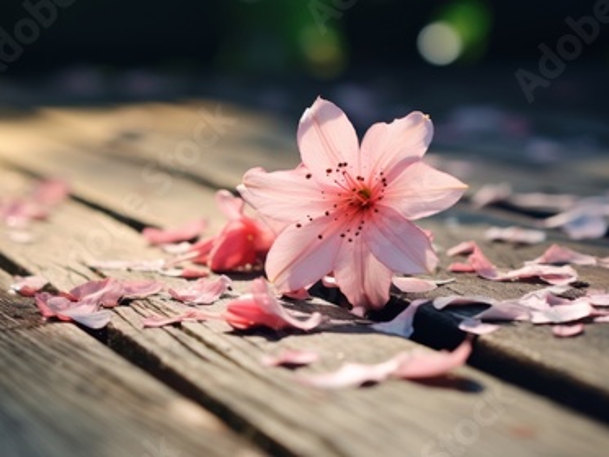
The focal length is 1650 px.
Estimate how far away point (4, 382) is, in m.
0.465
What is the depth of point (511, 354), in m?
0.470
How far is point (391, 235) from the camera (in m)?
0.528
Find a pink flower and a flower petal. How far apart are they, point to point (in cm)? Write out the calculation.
Pink flower: at (351, 204), depth ~ 54.2 cm
Flower petal: at (283, 195), depth ~ 54.3 cm
Offset in the image plane ~ 2.3 cm
Depth offset = 54.3 - 54.2 = 0.1 cm
Straight-line distance = sqrt(offset in the image plane**2 + depth offset**2) = sqrt(2.3**2 + 0.1**2) = 2.3 cm
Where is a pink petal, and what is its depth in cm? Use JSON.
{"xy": [392, 368], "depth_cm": 46.0}
